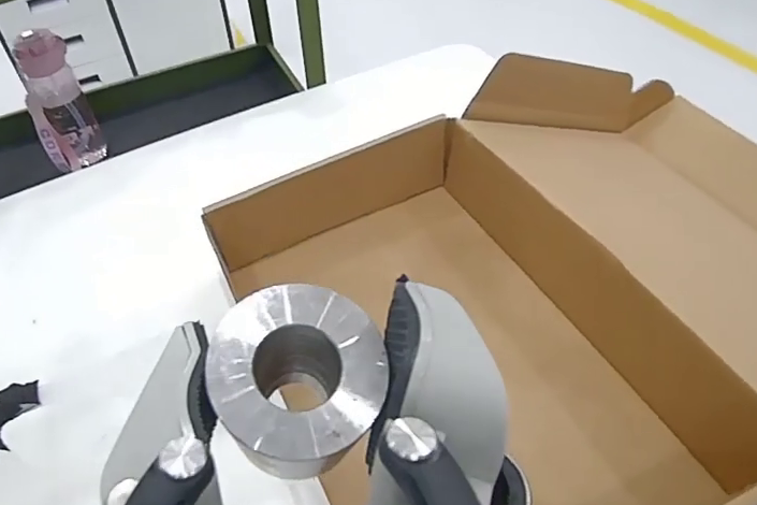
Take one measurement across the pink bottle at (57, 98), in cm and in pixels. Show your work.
Real size: about 9.0 cm
Edges: (28, 110), (81, 89)
Size in pixels = sqrt((81 - 28)^2 + (110 - 89)^2) = 57 px
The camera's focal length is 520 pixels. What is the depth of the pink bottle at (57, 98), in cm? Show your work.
Depth = focal length * real size / size in pixels = 520 * 9.0 / 57 = 82.1 cm
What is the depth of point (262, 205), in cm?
39.4
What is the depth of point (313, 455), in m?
0.105
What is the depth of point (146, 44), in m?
1.784
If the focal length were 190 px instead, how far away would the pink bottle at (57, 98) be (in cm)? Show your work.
Depth = focal length * real size / size in pixels = 190 * 9.0 / 57 = 30.0 cm
